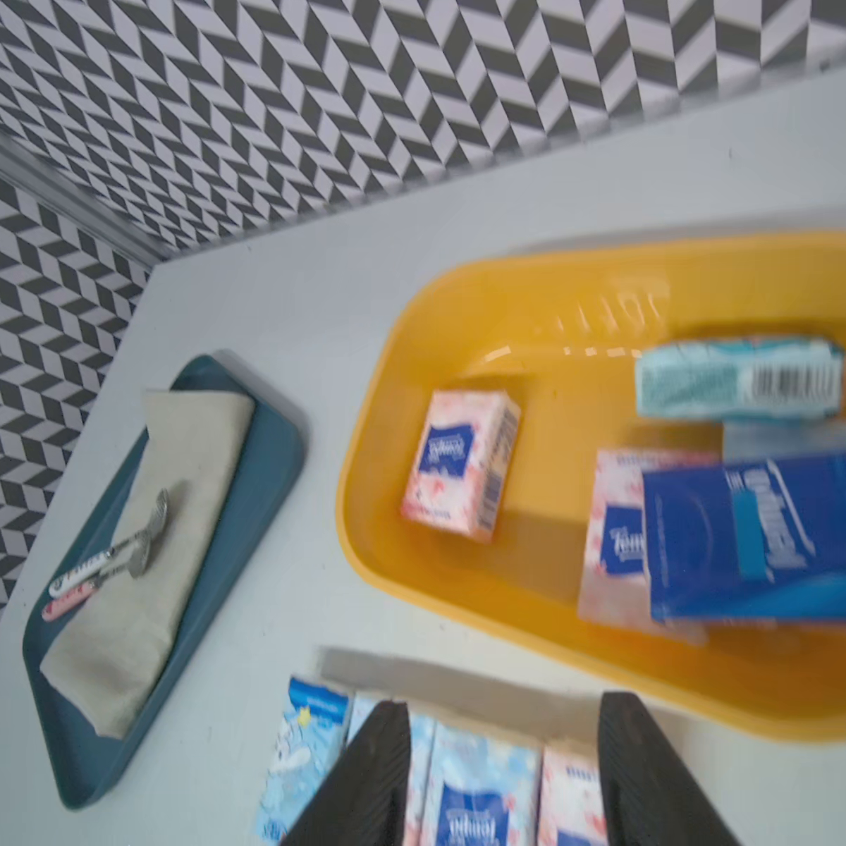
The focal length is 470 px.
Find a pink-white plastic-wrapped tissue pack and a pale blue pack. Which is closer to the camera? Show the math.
Pink-white plastic-wrapped tissue pack: at (455, 486), depth ~ 24.3 cm
Pale blue pack: at (765, 377), depth ~ 17.7 cm
Compare the depths: 17.7 < 24.3
Closer to the camera: pale blue pack
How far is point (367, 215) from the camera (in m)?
0.426
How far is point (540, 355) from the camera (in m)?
0.283
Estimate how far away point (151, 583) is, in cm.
37.4
